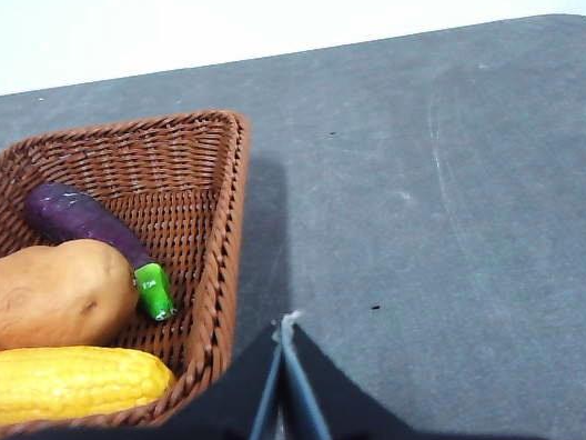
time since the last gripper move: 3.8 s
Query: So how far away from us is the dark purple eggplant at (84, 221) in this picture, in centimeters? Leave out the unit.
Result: 30.6
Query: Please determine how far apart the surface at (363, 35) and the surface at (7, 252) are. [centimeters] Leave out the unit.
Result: 54.8
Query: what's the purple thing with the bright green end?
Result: it's an eggplant, and it looks like a toy one.
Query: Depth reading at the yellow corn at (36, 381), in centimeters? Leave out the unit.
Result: 21.0
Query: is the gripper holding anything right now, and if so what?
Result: no, nothing
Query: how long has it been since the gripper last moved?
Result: 3.8 seconds
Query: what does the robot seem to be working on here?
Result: moving vegetables into or out of a basket
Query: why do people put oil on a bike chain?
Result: oil cuts down friction and helps keep the chain from rusting.
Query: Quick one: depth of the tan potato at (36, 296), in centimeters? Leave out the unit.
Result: 23.2
